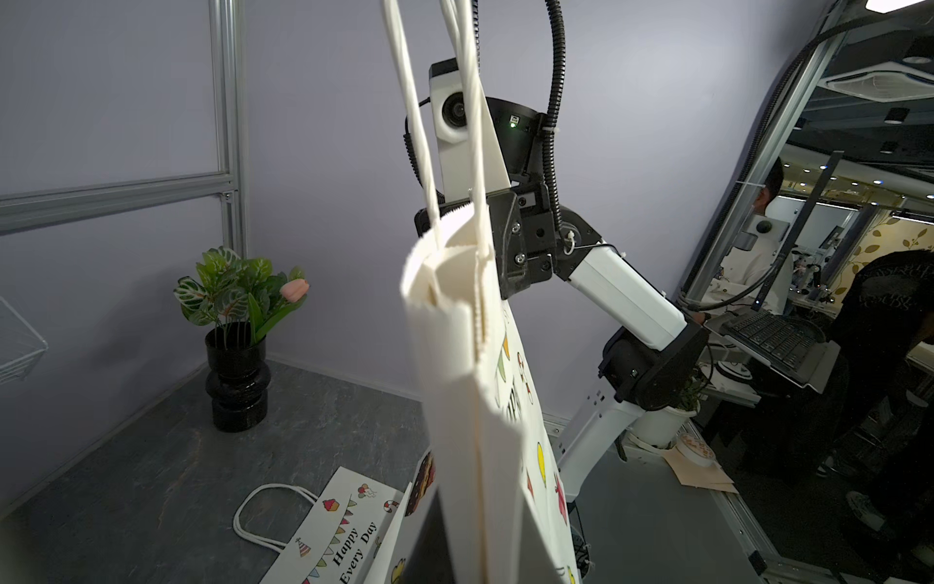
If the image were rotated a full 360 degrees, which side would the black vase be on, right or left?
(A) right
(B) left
(B) left
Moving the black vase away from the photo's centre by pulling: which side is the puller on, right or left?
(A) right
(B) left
(B) left
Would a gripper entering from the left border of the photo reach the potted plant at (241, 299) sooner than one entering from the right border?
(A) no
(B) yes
(B) yes
